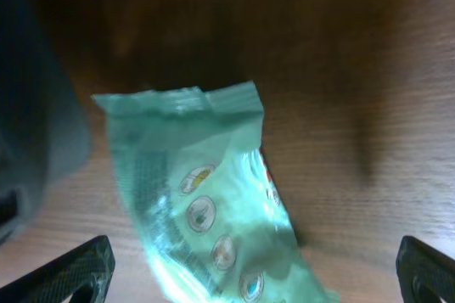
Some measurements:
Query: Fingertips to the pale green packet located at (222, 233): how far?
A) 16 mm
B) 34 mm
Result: A
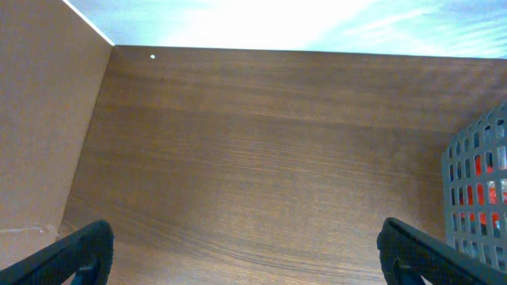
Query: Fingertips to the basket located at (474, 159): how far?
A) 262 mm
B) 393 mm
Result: B
